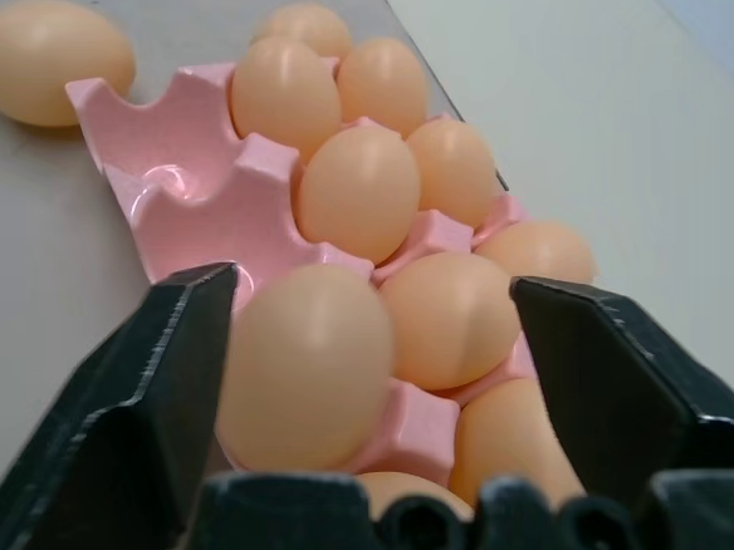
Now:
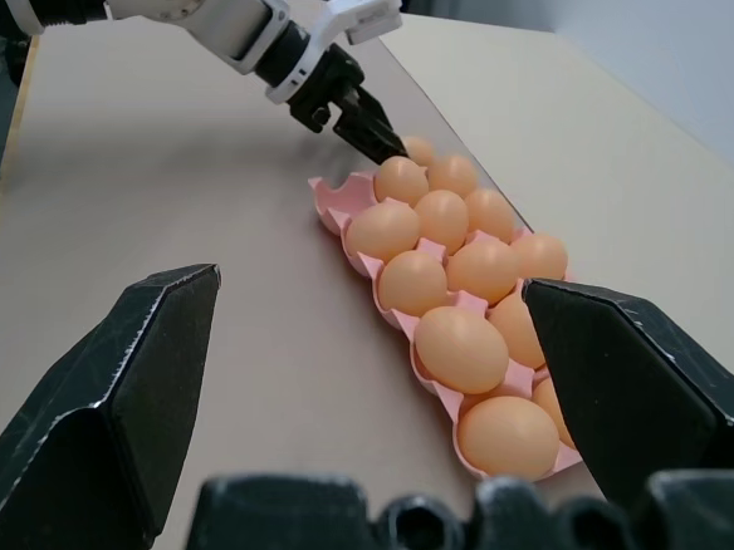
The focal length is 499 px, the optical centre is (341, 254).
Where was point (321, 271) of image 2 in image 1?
[104, 306]
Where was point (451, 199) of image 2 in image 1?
[387, 145]
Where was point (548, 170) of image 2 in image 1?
[510, 67]
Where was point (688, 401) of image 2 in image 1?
on the gripper
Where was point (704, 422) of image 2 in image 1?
on the gripper
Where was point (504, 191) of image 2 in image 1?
[453, 103]
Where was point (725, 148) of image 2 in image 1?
[700, 47]
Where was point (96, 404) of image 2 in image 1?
on the gripper
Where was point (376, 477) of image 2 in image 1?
out of view
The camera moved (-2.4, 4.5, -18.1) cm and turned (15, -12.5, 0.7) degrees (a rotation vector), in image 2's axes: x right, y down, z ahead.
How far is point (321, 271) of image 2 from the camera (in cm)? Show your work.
Match in image 1: (104, 306)
Lens distortion: small
Corrected for the turn = (104, 306) rotated by (-15, 12.5, -0.7) degrees = (218, 438)
Shift in y = 438 - 271 = 167 px
Pixels from centre = 438 - 254 = 184 px
Depth = (focal length * move down - pixels from centre * move ahead) / shift = (499 * 4.5 - 184 * (-18.1)) / 167 = (2245.5 - (-3330.4)) / 167 = 5575.9 / 167 = 33.4 cm
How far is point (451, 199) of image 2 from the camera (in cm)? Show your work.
Match in image 1: (387, 145)
Lens distortion: small
Corrected for the turn = (387, 145) rotated by (-15, 12.5, -0.7) degrees = (499, 275)
Shift in y = 275 - 199 = 76 px
Pixels from centre = 275 - 254 = 21 px
Depth = (focal length * move down - pixels from centre * move ahead) / shift = (499 * 4.5 - 21 * (-18.1)) / 76 = (2245.5 - (-380.1)) / 76 = 2625.6 / 76 = 34.5 cm
